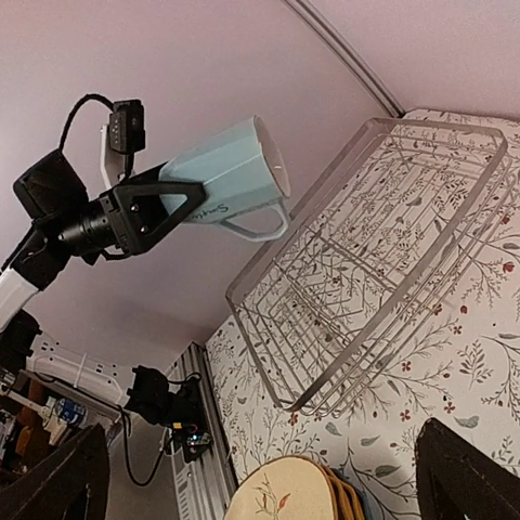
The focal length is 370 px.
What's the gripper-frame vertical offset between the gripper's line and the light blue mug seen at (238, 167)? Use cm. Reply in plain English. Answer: Jog 3.0cm up.
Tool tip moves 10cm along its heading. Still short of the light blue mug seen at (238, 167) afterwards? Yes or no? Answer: yes
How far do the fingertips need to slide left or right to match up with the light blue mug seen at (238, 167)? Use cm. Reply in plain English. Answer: Roughly 1.4cm to the left.
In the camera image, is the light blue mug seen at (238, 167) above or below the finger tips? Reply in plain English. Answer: In the camera image, the light blue mug seen at (238, 167) is above the finger tips.
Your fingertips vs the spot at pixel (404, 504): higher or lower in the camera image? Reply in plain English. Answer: The fingertips are higher in the camera image.
